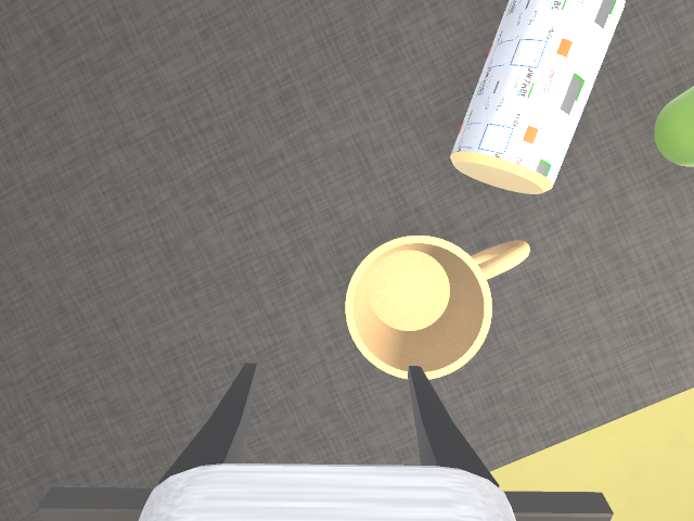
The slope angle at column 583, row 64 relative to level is 31°.
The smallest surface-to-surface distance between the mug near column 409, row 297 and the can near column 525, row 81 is 1.3 inches.
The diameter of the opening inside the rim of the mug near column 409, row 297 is 2.8 inches.
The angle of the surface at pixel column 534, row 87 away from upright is 80°.
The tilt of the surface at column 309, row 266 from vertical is 90°.
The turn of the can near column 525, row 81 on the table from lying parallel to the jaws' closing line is 71°.
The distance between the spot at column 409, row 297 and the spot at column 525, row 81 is 6.2 inches.
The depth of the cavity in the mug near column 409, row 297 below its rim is 3.1 inches.
